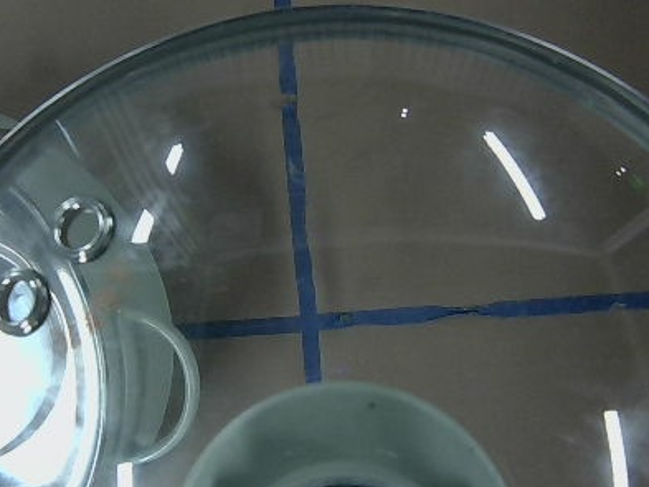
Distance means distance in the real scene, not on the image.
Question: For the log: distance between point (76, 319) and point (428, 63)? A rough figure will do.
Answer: 20 cm

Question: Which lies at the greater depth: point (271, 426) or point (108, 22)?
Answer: point (108, 22)

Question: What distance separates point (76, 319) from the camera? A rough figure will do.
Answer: 32 cm

